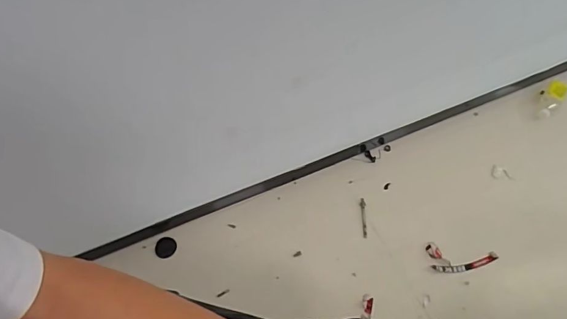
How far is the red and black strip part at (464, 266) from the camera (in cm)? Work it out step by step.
Edge pixels: (434, 271), (498, 257)
True size ≈ 16.3 cm
Size in the image = √((498 − 434)² + (271 − 257)²) = 66 px
Focal length ≈ 420 px
Distance from the camera = focal length × true size / size in the image = 420 × 16.3 / 66 = 103.7 cm
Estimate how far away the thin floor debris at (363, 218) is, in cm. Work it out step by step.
Edge pixels: (361, 198), (366, 238)
True size ≈ 10.8 cm
Size in the image = √((366 − 361)² + (238 − 198)²) = 40 px
Distance from the camera = focal length × true size / size in the image = 420 × 10.8 / 40 = 113.4 cm
